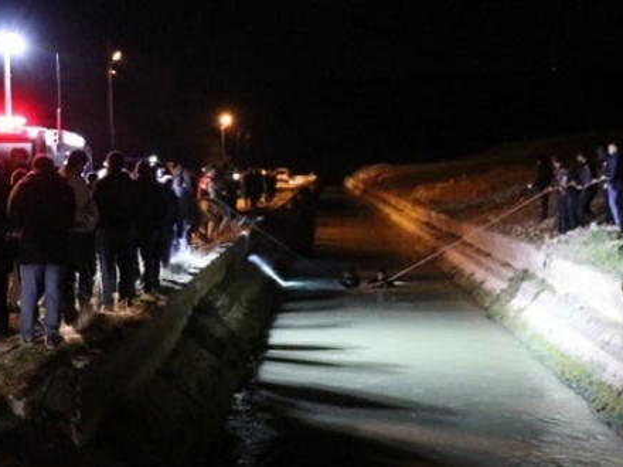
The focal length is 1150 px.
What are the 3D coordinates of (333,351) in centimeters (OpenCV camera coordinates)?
(38, 204, 1980)

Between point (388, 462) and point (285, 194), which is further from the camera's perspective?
point (285, 194)

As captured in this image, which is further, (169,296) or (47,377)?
(169,296)

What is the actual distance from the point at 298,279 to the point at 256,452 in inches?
750

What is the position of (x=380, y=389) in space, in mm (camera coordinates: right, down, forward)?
(983, 2244, 16474)

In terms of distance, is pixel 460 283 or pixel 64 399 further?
pixel 460 283

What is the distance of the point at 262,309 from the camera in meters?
24.8

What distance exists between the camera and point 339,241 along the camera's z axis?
143 ft

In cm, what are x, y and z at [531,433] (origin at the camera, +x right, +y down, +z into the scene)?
(266, 242, 1398)

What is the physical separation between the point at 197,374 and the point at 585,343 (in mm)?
5910

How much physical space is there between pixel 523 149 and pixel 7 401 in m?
71.1

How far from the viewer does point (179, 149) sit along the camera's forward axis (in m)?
78.8

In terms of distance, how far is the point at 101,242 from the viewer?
575 inches

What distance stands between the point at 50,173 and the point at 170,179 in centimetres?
861

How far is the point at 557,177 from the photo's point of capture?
26651mm

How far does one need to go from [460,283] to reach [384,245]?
1284cm

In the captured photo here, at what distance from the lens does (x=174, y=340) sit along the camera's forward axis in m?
16.2

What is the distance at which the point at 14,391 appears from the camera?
9.40 meters

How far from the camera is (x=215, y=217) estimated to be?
29.1m

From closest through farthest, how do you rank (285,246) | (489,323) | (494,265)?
(489,323) → (494,265) → (285,246)

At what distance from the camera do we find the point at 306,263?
36.3 metres

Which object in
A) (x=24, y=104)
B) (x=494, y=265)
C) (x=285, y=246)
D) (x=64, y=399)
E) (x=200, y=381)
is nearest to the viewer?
(x=64, y=399)

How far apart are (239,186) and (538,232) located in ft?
61.6
